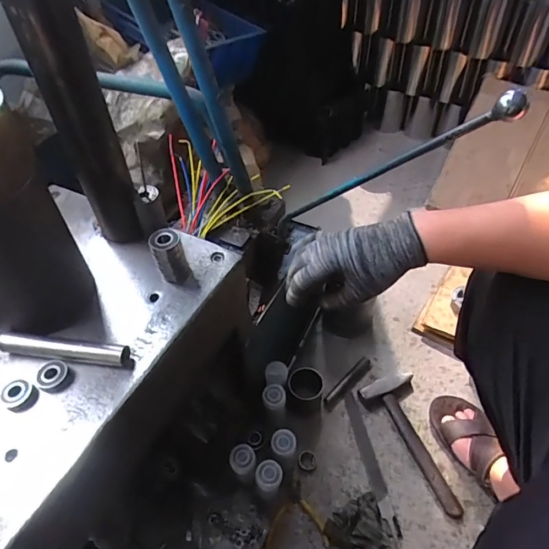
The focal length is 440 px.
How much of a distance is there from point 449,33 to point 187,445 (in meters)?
1.344

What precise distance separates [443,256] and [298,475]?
54.8 centimetres

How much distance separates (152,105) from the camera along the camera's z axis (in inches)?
30.38

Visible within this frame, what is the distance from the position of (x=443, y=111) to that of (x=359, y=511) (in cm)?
128.4

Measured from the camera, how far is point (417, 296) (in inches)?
43.65

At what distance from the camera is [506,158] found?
1230 mm

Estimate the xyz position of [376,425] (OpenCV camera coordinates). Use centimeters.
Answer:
(20.8, 30.8, 89.3)

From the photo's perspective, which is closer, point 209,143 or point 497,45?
point 209,143

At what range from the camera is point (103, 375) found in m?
0.491

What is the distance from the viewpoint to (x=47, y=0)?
1.389 ft

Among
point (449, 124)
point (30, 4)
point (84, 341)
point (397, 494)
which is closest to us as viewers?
point (30, 4)

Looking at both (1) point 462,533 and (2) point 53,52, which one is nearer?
(2) point 53,52

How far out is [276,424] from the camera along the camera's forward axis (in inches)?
34.42

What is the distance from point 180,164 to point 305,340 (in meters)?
0.479

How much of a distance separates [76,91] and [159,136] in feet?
1.054

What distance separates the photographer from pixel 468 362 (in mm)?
581

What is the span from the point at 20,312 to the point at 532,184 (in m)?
1.303

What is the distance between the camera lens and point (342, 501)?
79.5 cm

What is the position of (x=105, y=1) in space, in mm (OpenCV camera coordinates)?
(-410, -663, 1067)

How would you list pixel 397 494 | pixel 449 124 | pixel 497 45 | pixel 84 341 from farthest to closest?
pixel 449 124 > pixel 497 45 > pixel 397 494 > pixel 84 341

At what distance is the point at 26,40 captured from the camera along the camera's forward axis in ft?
1.430

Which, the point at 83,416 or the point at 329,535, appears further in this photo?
the point at 329,535

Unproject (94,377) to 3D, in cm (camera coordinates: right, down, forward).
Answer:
(-20.2, 11.5, 49.1)
